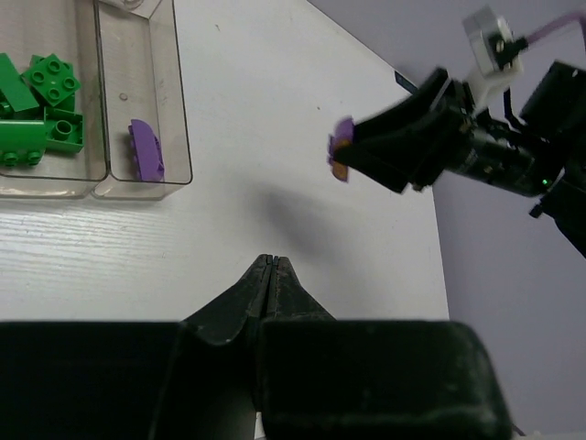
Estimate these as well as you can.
**Check the distance from my fingertips to the green lego at (64, 126). Measure in cm. Roughly is fine. Say it as you would aloud.**
twenty-nine centimetres

**sideways offset the purple lego at (145, 144) vs gripper
Measure in cm. Roughly is fine. Say it as you would aloud.**
fourteen centimetres left

**What's the distance to the purple lego at (145, 144) from the camera position, in cm? Roughly is fine. Say it as you would aloud.**
thirty-six centimetres

